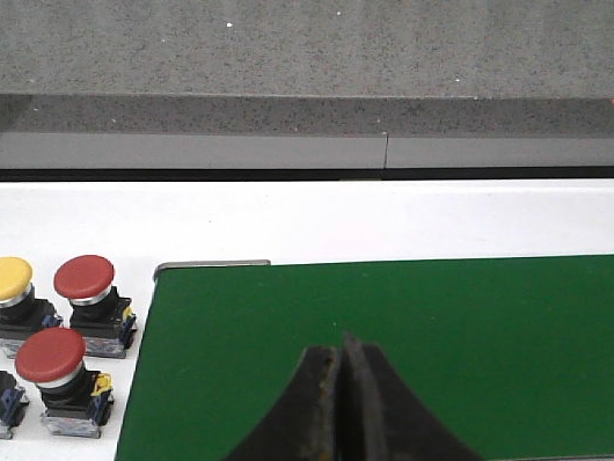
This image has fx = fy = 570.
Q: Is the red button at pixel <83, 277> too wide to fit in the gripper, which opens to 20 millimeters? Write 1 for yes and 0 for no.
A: 1
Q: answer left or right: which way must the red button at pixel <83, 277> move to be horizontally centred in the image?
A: right
